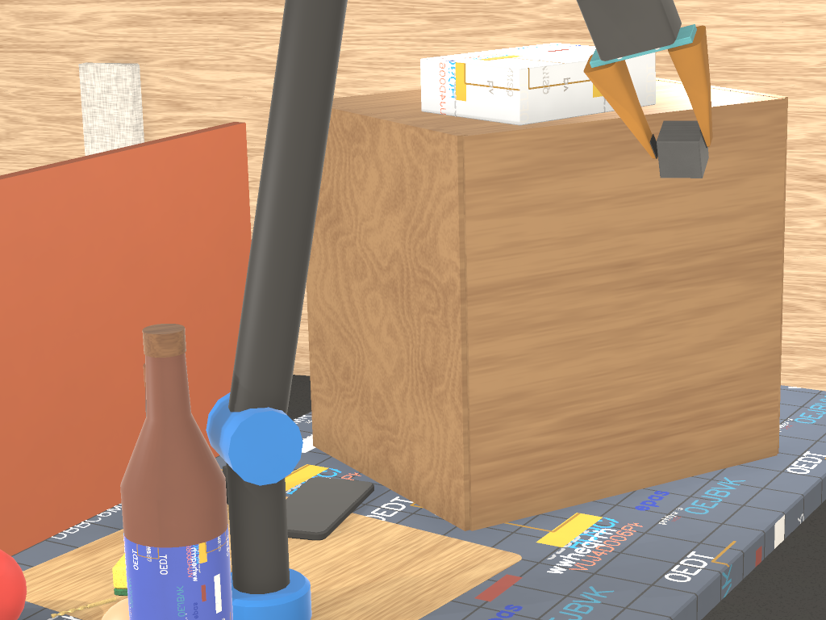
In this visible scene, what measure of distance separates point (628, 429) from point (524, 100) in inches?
13.82

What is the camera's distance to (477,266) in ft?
5.39

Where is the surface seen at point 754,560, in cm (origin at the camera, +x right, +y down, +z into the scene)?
(31.7, 23.3, 166.6)

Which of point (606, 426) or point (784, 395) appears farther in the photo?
point (784, 395)

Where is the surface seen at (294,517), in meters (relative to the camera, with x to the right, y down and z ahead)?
(-0.114, 0.200, 1.724)

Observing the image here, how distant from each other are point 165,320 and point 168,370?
43.60 inches

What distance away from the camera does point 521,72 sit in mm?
1651

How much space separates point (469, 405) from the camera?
167.2 centimetres

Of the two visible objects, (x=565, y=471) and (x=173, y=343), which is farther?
(x=565, y=471)

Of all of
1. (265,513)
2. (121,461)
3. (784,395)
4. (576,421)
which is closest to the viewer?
(265,513)

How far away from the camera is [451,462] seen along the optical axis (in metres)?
1.71

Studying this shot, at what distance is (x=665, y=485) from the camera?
181.0 centimetres

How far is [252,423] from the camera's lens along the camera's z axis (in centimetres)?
143.2

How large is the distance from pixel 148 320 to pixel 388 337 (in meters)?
0.64

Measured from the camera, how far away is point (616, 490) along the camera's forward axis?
1785 mm

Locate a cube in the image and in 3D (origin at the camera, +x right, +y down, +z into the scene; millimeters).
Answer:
(682, 150), at (231, -137, 1539)

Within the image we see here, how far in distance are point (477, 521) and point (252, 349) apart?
1.209 ft

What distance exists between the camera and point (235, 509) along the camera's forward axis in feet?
4.82
